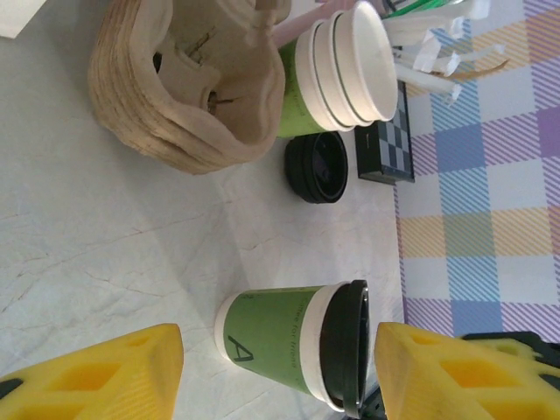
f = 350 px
Operator: After turning the image 90 degrees counterclockwise, is the pulp cup carrier at 183,87 above or below the loose black lid at 317,166?
Robot: below
Operator: Suppose the picture is reflected across a vertical line. Would the pulp cup carrier at 183,87 then sit to the left or right of the loose black lid at 317,166?
Robot: right
Operator: If the picture loses rows of pixels from its bottom, does the loose black lid at 317,166 outlast the pulp cup carrier at 183,87?
Robot: no
